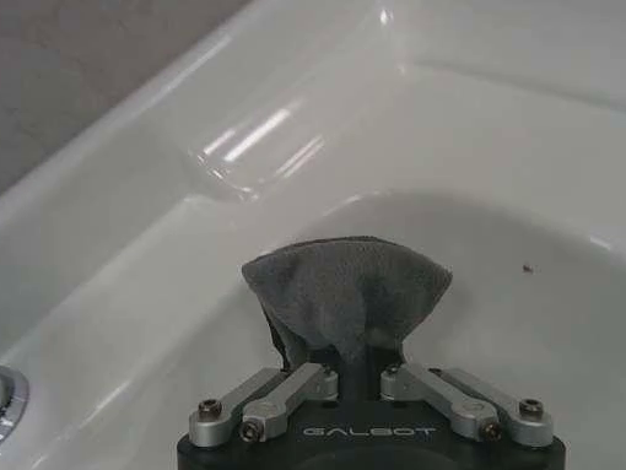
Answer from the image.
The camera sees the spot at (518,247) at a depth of 23.9 cm.
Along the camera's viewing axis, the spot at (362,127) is 32.8 cm out.
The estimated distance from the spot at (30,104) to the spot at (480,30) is 28.6 cm.
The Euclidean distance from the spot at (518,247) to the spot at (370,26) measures 20.8 cm.
